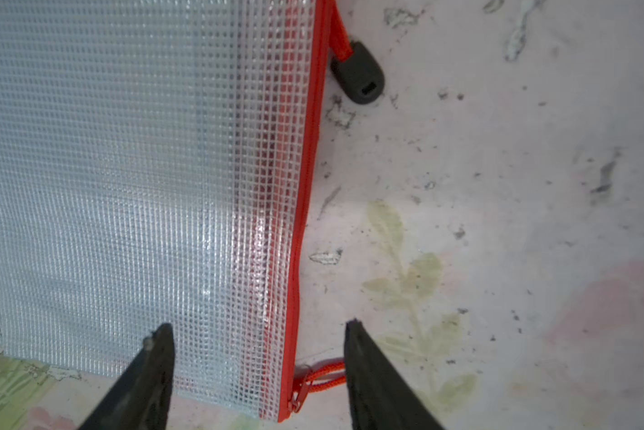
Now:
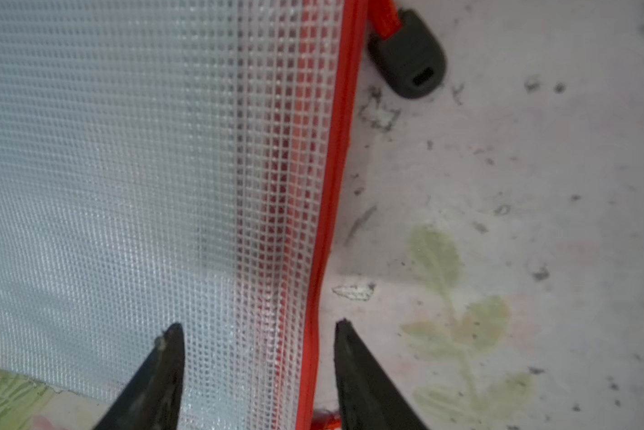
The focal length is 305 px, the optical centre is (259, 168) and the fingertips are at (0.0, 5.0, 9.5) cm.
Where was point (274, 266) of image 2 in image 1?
[264, 235]
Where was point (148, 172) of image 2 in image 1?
[161, 164]
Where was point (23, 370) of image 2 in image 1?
[30, 355]
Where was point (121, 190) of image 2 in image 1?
[136, 180]
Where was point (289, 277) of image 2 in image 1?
[276, 243]
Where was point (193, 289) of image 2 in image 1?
[196, 261]
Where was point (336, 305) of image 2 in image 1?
[312, 270]
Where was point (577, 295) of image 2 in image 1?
[486, 247]
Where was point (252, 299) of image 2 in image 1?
[246, 265]
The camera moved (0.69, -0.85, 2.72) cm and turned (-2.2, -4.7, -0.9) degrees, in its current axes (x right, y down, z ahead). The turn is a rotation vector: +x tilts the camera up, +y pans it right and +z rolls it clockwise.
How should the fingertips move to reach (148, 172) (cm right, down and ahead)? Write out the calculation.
In image 1: (161, 164)
Lens distortion: small
Without the rotation = (161, 164) rotated by (2.2, 4.7, 0.9) degrees = (188, 151)
Disparity in x = 188 - 148 = 40 px
Pixels from centre = 188 - 259 = -71 px
Depth = (focal length · move right - pixels from centre · move ahead) / disparity = (305 · 0.69 - (-71) · 2.72) / 40 = (210.45 - (-193.12)) / 40 = 403.57 / 40 = 10.1 cm
Right of the camera = (x - centre x) · depth / focal length = (148 - 259) · 10.1 / 305 = -3.7 cm
Down from the camera = (y - centre y) · depth / focal length = (172 - 168) · 10.1 / 305 = 0.1 cm
From the fingertips = (right, down, depth) - fingertips = (-3.7, 0.1, 10.1) - (0.0, 5.0, 9.5) = (-3.7, -4.9, 0.6) cm
Would the fingertips close on that exact spot? no
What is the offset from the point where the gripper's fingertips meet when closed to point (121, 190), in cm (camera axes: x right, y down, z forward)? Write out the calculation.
In image 1: (136, 180)
Lens distortion: small
Without the rotation = (136, 180) rotated by (2.2, 4.7, 0.9) degrees = (164, 166)
Disparity in x = 164 - 121 = 43 px
Pixels from centre = 164 - 259 = -95 px
Depth = (focal length · move right - pixels from centre · move ahead) / disparity = (305 · 0.69 - (-95) · 2.72) / 43 = (210.45 - (-258.4)) / 43 = 468.85 / 43 = 10.9 cm
Right of the camera = (x - centre x) · depth / focal length = (121 - 259) · 10.9 / 305 = -4.9 cm
Down from the camera = (y - centre y) · depth / focal length = (190 - 168) · 10.9 / 305 = 0.8 cm
From the fingertips = (right, down, depth) - fingertips = (-4.9, 0.8, 10.9) - (0.0, 5.0, 9.5) = (-4.9, -4.2, 1.4) cm
Would the fingertips close on that exact spot? no
